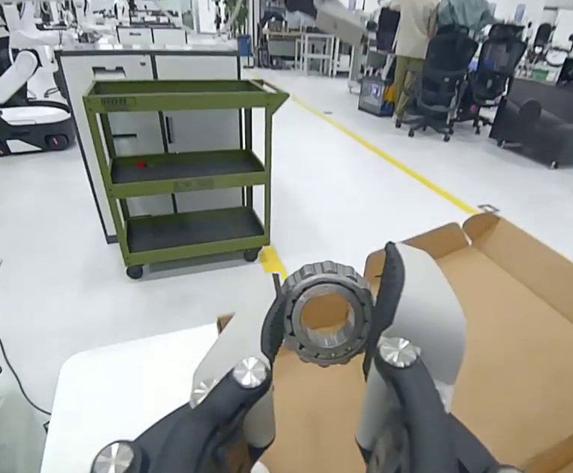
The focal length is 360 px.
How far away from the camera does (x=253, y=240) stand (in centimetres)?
166.3

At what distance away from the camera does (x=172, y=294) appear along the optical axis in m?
1.536

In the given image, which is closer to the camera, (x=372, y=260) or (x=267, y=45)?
(x=372, y=260)

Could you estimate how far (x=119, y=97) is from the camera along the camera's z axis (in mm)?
1249

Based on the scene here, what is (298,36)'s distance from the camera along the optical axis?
5518 millimetres

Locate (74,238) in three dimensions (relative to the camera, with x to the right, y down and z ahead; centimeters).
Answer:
(-110.9, 0.9, 192.1)

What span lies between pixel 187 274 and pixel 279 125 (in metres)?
2.328

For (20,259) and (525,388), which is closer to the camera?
(525,388)

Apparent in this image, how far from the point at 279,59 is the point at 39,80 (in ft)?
11.002

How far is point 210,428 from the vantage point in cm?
7.2

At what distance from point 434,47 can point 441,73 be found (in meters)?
0.231

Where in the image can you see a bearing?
(325,315)

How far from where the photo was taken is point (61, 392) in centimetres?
47.8

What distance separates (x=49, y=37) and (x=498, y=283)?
11.382ft

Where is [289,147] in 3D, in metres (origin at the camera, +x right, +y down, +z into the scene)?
(0.006, -0.742, 3.078)

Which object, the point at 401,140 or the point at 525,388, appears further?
the point at 401,140

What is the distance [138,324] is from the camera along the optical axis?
4.578ft

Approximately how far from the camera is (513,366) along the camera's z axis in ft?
1.258
